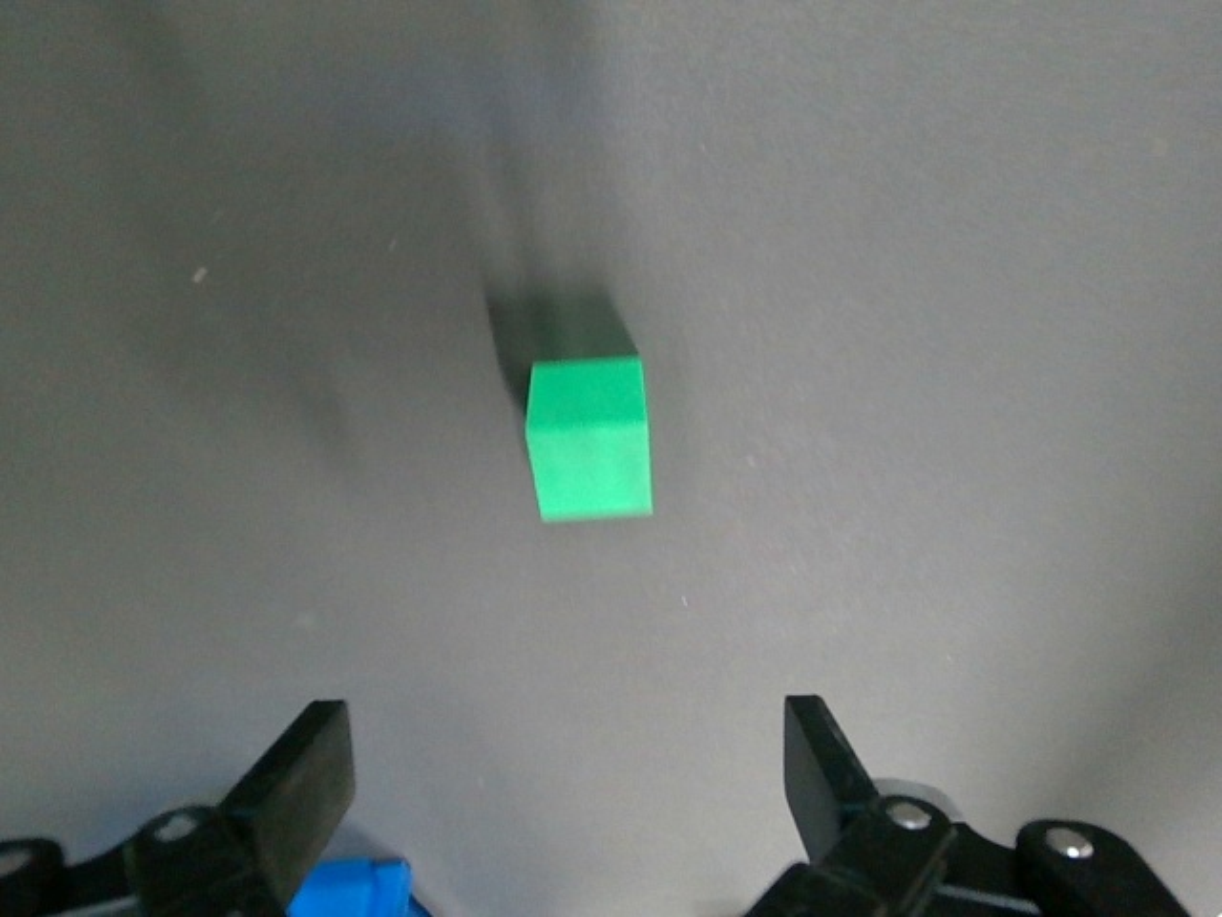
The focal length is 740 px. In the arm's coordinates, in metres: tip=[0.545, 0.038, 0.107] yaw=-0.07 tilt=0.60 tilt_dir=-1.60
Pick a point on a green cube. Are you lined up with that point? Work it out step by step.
Green cube: pixel (589, 440)
Spot straight below the gripper: (572, 497)
Gap right in the picture ≈ 0.005 m
Gap up in the picture ≈ 0.022 m
Picture right, in the arm's axes = (cos(yaw), sin(yaw)) = (cos(-0.07), sin(-0.07)) = (0.998, -0.070)
Picture up, in the arm's axes = (-sin(yaw), cos(yaw)) = (0.070, 0.998)
Move = gap right * picture right + gap up * picture up = 0.005 * (0.998, -0.070) + 0.022 * (0.070, 0.998) = (0.007, 0.022) m
New position = tip + move = (0.545, 0.038) + (0.007, 0.022) = (0.552, 0.060) m
Distance to move = sqrt(0.007^2 + 0.022^2) = 0.023 m
Lined up (within 0.02 m)? 0.023 >= 0.02, so no
